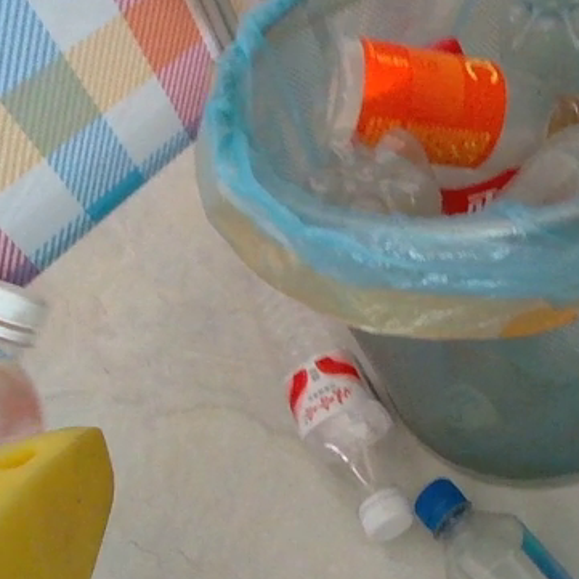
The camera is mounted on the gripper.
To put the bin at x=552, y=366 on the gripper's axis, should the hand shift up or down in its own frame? Down.
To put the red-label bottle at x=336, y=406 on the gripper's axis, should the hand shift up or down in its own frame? Down.
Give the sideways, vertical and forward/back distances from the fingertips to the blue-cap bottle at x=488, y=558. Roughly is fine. 77 mm to the right, 263 mm down, 173 mm forward.
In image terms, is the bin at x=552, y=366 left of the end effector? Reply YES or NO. NO.
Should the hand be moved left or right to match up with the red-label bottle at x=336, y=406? Left.
